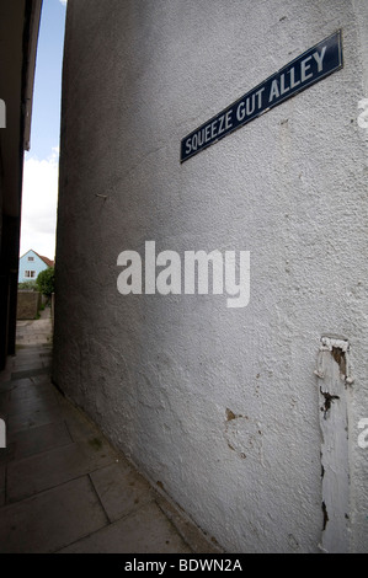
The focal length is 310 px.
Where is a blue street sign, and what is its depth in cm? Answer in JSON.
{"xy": [267, 95], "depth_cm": 131.2}
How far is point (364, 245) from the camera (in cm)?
104.7
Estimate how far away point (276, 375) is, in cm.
126.0
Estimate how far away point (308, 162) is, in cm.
119.0
